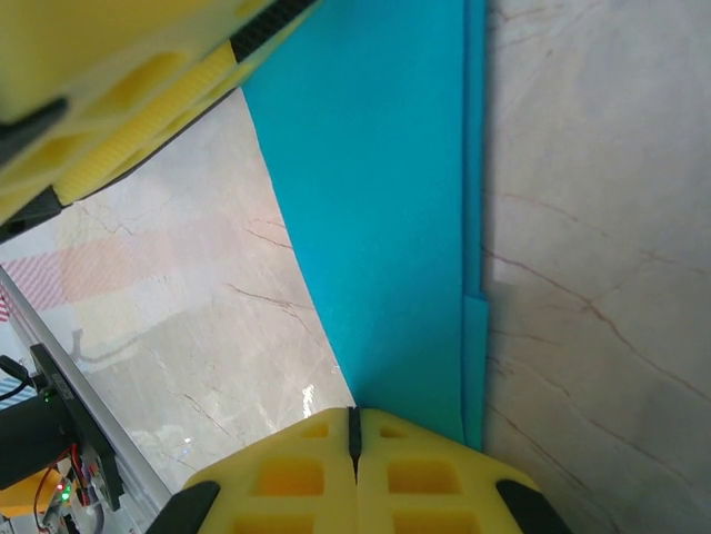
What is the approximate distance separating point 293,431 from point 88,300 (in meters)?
0.217

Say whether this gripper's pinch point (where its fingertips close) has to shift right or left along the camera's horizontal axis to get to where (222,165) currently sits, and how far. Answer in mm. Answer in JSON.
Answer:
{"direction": "left", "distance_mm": 32}

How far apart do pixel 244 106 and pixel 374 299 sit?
50 millimetres

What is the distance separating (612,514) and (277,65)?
8.7cm

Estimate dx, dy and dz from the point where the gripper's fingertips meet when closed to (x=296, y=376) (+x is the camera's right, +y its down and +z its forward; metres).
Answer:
(-0.015, -0.008, 0.016)

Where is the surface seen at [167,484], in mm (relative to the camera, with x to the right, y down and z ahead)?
(-102, 120, 240)

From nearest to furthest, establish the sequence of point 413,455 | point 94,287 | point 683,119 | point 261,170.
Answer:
point 683,119, point 413,455, point 261,170, point 94,287

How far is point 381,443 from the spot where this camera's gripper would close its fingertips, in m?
0.020

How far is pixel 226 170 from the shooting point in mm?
104

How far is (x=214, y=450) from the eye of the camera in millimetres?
167

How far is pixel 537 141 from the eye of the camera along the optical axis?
0.053 metres

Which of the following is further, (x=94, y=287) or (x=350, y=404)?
(x=94, y=287)

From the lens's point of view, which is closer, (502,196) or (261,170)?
(502,196)

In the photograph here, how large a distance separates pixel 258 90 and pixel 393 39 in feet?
0.109

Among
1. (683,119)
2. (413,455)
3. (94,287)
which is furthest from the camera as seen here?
(94,287)

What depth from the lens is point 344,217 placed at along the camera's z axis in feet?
0.252

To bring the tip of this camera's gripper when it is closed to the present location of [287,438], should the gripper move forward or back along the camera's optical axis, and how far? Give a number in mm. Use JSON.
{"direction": "back", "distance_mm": 17}

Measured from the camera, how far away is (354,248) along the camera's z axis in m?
0.077

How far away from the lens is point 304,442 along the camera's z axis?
0.245 ft

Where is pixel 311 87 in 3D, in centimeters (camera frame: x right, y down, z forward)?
(-0.6, -3.0, 7.3)

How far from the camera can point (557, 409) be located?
2.42 inches

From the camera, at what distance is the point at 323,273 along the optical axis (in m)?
0.086

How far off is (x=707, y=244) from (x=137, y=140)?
7.9 centimetres

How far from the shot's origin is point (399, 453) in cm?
7.0

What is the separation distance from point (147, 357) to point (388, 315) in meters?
0.158

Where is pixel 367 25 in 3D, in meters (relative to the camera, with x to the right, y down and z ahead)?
(0.002, -0.035, 0.062)

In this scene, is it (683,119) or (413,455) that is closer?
(683,119)
